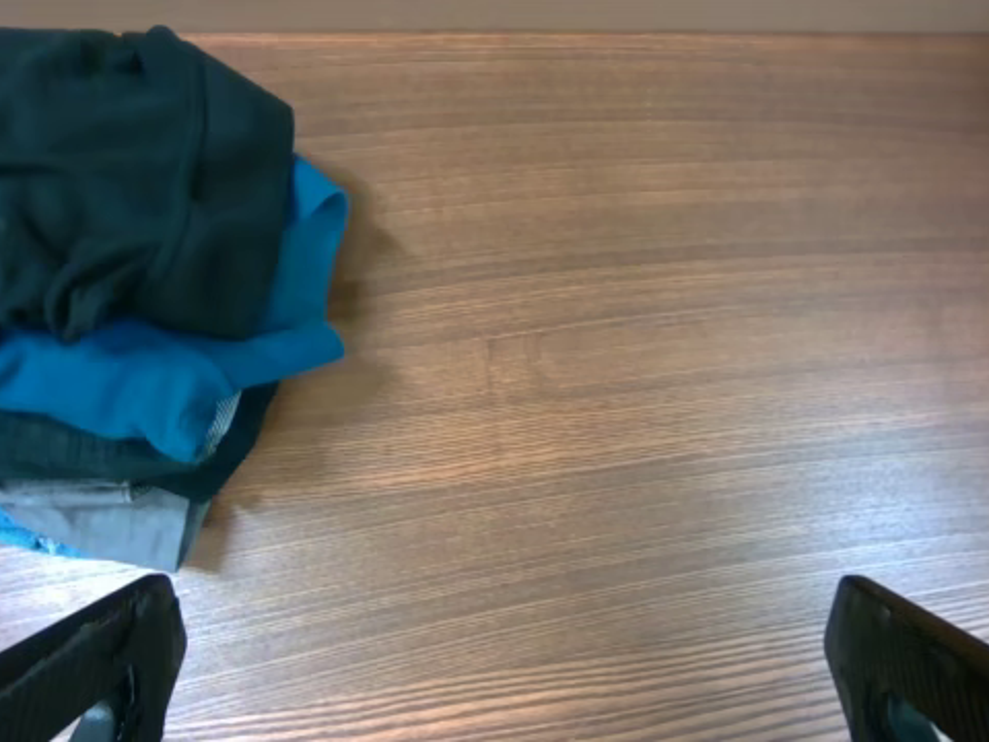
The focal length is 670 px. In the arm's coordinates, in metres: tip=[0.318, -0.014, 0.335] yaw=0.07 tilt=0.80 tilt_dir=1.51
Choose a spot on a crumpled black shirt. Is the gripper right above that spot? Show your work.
Crumpled black shirt: pixel (58, 174)
Spot straight below the gripper: (433, 604)
Offset right in the picture ≈ -0.187 m
Offset up in the picture ≈ 0.184 m
Picture right, in the arm's axes = (cos(yaw), sin(yaw)) = (cos(0.07), sin(0.07)) = (0.998, 0.070)
Picture up, in the arm's axes = (-sin(yaw), cos(yaw)) = (-0.070, 0.998)
Move = offset right · picture right + offset up · picture up = -0.187 · (0.998, 0.070) + 0.184 · (-0.070, 0.998) = (-0.200, 0.171) m
Target = tip + move = (0.318, -0.014) + (-0.200, 0.171) = (0.118, 0.157) m
Distance to move = √((-0.200)² + 0.171²) = 0.263 m
Lined up (within 0.02 m)? 0.263 ≥ 0.02, so no
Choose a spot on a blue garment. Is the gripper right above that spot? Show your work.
Blue garment: pixel (120, 382)
Spot straight below the gripper: (433, 604)
Offset right in the picture ≈ -0.154 m
Offset up in the picture ≈ 0.095 m
Picture right, in the arm's axes = (cos(yaw), sin(yaw)) = (cos(0.07), sin(0.07)) = (0.998, 0.070)
Picture up, in the arm's axes = (-sin(yaw), cos(yaw)) = (-0.070, 0.998)
Move = offset right · picture right + offset up · picture up = -0.154 · (0.998, 0.070) + 0.095 · (-0.070, 0.998) = (-0.160, 0.084) m
Target = tip + move = (0.318, -0.014) + (-0.160, 0.084) = (0.158, 0.070) m
Distance to move = √((-0.160)² + 0.084²) = 0.181 m
Lined up (within 0.02 m)? 0.181 ≥ 0.02, so no
